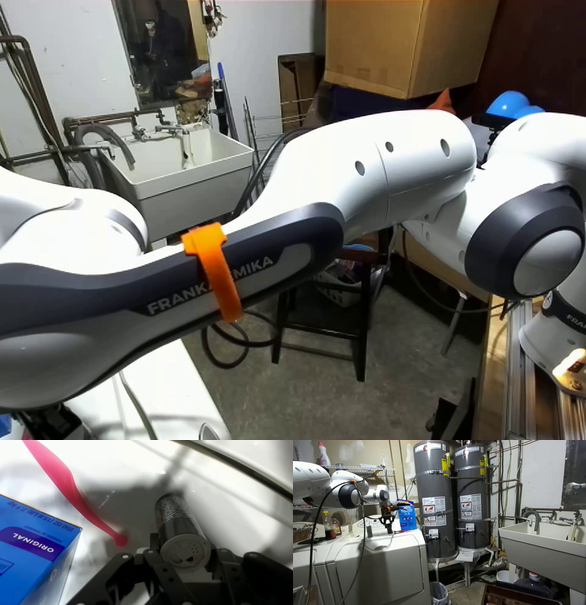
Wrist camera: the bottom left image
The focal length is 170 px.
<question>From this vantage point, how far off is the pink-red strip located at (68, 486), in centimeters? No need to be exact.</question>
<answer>I'd say 21 centimeters.</answer>
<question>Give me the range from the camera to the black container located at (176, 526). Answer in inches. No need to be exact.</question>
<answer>Depth: 6 inches.</answer>
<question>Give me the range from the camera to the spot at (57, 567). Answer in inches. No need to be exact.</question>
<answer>That's 7 inches.</answer>
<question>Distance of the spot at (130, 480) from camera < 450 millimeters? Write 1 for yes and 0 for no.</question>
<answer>1</answer>
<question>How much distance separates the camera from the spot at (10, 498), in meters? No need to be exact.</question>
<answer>The camera is 0.23 meters from the spot at (10, 498).</answer>
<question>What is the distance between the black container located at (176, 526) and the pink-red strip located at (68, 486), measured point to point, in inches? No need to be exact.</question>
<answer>I'd say 6 inches.</answer>
